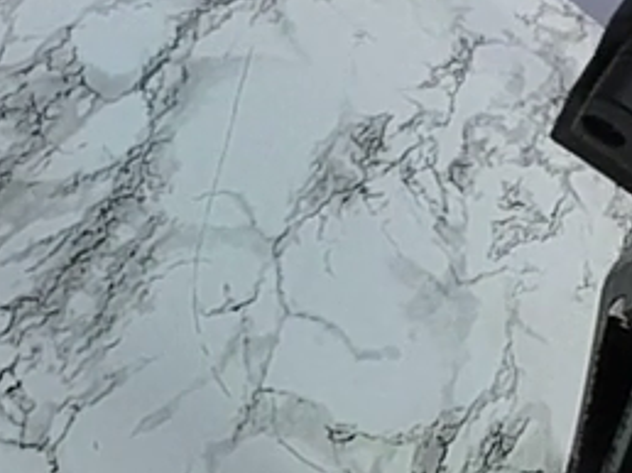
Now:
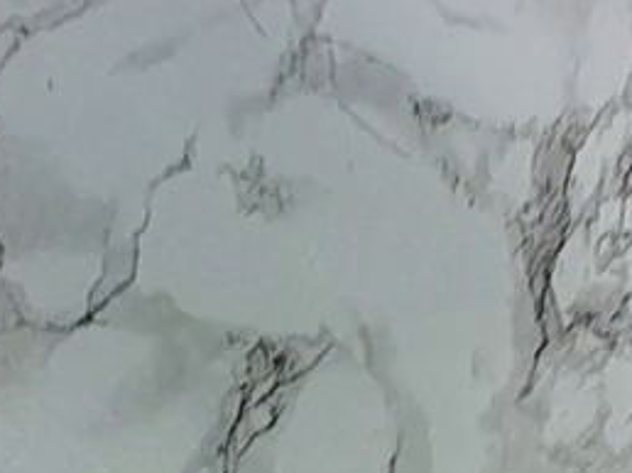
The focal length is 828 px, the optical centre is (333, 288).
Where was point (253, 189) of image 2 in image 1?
out of view
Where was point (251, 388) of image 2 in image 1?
out of view
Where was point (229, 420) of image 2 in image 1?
out of view
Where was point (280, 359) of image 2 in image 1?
out of view
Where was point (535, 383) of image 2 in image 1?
out of view
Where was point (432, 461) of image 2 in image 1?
out of view
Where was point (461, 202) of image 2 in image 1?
out of view
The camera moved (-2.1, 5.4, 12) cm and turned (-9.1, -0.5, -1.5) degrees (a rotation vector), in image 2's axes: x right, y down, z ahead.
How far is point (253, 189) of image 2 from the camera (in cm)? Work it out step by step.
Match in image 1: out of view, so can't triangulate
Depth by eye ≈ 18.6 cm
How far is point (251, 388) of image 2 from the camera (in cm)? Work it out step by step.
Match in image 1: out of view, so can't triangulate
Depth by eye ≈ 16.7 cm
